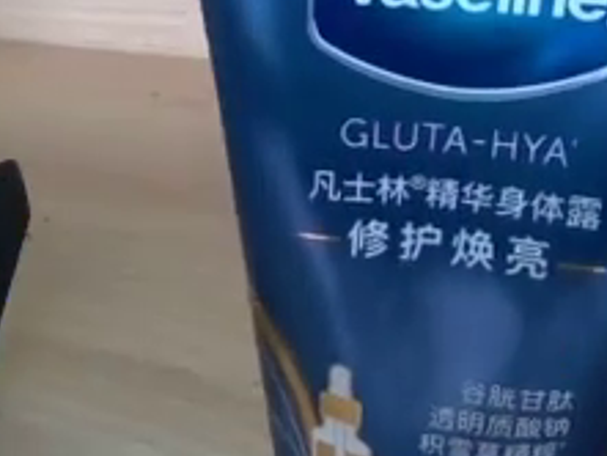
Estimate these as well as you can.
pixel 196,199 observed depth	0.383 meters.
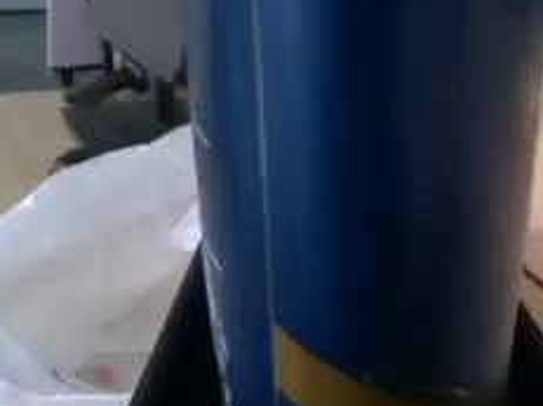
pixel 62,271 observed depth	0.483 meters.
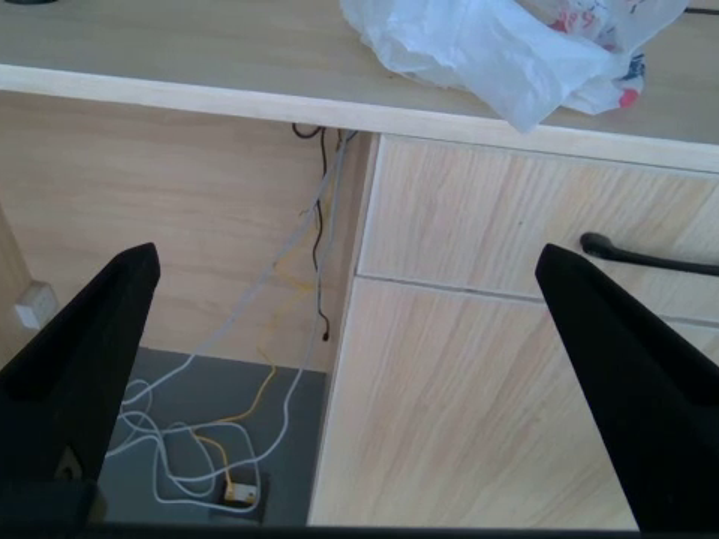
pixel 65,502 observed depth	0.059 meters.
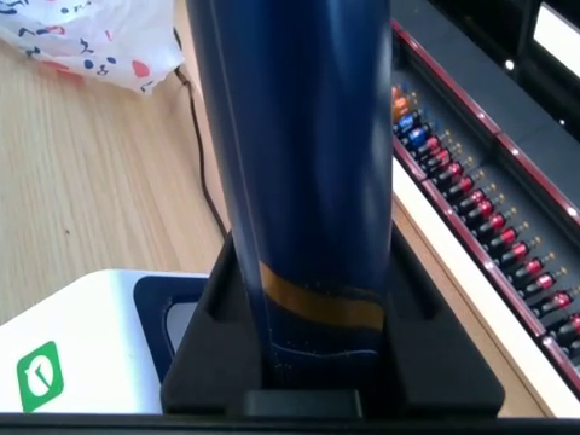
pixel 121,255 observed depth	0.226 meters.
